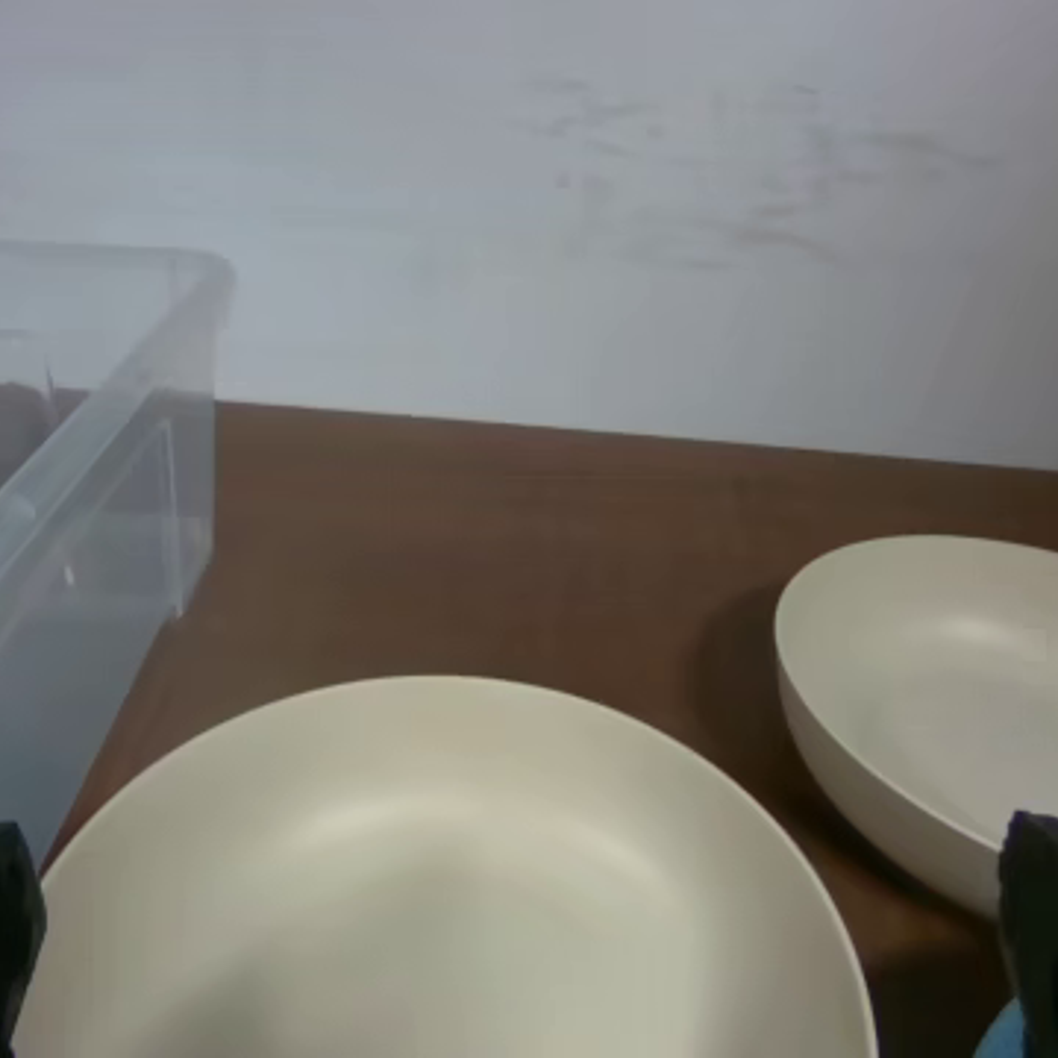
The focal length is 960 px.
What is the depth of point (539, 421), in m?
0.632
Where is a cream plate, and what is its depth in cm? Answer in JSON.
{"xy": [448, 883], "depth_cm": 30.5}
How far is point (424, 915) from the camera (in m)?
0.293
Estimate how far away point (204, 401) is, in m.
0.397
